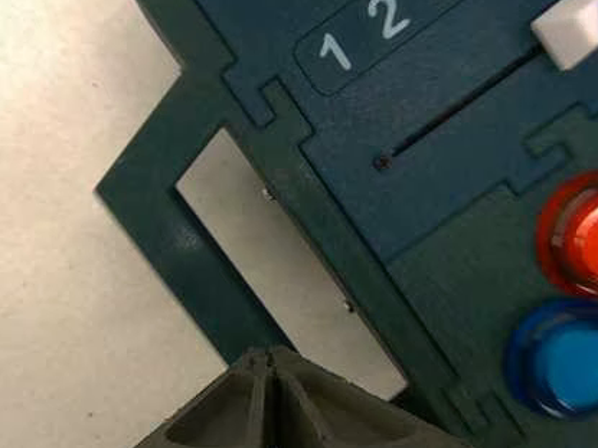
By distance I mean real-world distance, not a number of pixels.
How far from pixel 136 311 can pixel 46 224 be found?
2.05 inches

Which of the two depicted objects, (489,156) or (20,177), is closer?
(489,156)

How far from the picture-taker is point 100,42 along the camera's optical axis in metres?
0.243

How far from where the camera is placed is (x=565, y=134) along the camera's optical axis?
0.572ft

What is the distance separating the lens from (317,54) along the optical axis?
0.163 metres

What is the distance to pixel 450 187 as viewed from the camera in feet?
0.564

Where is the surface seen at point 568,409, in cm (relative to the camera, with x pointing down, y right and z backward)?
(5.1, 7.2, -17.5)

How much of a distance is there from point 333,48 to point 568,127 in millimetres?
66

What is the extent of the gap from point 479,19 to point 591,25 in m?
0.026

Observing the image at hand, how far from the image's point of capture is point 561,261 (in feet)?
0.573

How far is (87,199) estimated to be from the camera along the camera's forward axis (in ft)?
0.817

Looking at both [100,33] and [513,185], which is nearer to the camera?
[513,185]

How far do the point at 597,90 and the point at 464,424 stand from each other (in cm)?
9.8

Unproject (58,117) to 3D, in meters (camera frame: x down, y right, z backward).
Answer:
(-0.043, -0.097, -0.244)

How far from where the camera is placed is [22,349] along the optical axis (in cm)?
25.3

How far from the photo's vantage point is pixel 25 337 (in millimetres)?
252

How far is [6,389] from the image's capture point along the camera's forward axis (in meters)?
0.254

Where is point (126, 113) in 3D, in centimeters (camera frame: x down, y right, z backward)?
(-4.4, -7.0, -24.7)

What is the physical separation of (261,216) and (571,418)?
0.131 metres

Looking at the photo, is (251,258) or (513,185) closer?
(513,185)
